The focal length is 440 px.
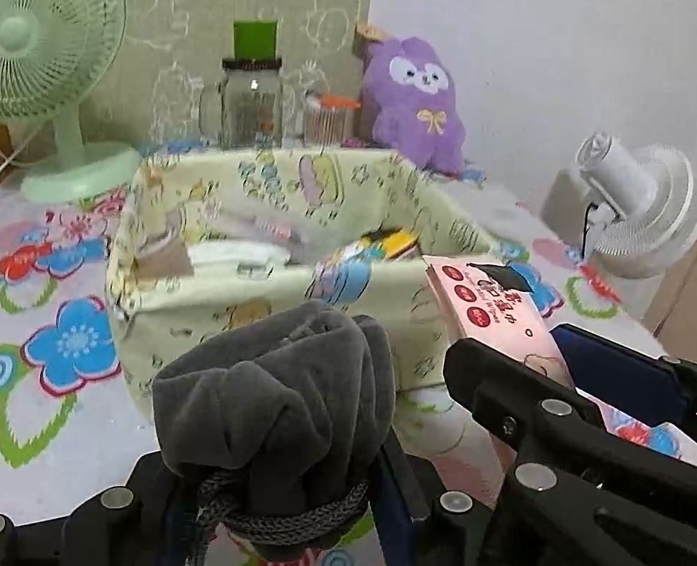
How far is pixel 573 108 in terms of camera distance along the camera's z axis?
0.747m

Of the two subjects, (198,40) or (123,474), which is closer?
(123,474)

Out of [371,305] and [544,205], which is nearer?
[371,305]

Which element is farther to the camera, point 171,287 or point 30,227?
point 30,227

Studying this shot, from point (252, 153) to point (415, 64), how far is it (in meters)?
0.379

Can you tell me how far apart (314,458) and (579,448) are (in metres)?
0.051

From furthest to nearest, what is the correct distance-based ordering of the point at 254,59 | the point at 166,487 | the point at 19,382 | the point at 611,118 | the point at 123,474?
the point at 611,118 → the point at 254,59 → the point at 19,382 → the point at 123,474 → the point at 166,487

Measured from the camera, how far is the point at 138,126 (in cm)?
56.4

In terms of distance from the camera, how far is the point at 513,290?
154mm

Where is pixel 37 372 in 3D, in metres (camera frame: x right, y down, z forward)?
(-0.200, 0.058, 0.226)

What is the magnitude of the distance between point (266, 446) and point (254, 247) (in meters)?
0.185

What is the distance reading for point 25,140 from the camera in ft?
1.646

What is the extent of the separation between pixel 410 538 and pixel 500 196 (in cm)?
54.4

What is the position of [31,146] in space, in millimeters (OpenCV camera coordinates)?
(-466, -216, 507)

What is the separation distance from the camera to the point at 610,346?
123mm

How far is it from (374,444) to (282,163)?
0.248 meters

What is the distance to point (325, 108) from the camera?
544mm

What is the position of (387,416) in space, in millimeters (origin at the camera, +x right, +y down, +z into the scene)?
(9, 29, 94)

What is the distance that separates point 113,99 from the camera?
20.79 inches

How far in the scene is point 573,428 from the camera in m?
0.073

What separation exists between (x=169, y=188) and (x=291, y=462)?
0.253 m

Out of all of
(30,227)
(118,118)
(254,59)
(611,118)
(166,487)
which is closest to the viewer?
(166,487)

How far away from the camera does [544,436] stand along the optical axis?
0.075 m
